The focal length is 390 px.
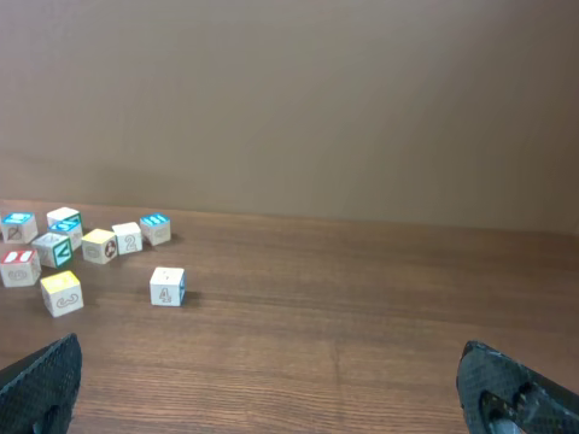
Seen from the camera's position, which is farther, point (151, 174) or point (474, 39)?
point (151, 174)

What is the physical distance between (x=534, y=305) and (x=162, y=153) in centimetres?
54.0

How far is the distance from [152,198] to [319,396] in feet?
1.410

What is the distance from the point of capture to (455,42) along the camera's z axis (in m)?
0.546

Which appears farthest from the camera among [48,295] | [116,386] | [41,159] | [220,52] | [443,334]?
[41,159]

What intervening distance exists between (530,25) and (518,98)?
0.095 metres

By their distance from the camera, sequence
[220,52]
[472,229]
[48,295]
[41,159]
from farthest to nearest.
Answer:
[472,229], [41,159], [220,52], [48,295]

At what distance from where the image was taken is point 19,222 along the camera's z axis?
481mm

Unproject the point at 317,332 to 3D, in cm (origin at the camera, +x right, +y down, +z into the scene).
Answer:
(2.8, 11.5, 39.2)

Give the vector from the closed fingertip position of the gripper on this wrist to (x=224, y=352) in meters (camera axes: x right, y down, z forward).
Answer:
(-0.054, 0.089, 0.260)

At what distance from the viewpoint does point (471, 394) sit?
0.092 metres

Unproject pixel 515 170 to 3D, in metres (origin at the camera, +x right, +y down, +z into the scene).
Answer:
(0.354, -0.073, 0.628)

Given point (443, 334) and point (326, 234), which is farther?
point (326, 234)

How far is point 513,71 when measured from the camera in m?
0.566

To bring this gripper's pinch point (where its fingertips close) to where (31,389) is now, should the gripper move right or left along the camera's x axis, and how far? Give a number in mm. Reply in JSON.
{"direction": "left", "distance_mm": 45}

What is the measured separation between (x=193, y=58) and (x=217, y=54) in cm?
3.4

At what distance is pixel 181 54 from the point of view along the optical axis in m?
0.536

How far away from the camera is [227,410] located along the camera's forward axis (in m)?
0.299

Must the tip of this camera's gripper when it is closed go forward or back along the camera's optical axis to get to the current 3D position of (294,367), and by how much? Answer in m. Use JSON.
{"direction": "forward", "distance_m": 0.252}

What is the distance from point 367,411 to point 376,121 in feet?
1.345

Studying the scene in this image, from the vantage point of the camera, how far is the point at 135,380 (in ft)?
1.033

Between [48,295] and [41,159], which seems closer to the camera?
[48,295]

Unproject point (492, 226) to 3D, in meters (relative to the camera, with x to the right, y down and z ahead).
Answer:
(0.338, 0.015, 0.668)

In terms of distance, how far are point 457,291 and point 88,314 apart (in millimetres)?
418

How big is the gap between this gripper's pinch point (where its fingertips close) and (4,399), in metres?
0.054

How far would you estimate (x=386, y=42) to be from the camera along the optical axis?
0.542 meters

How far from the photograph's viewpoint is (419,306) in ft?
1.465
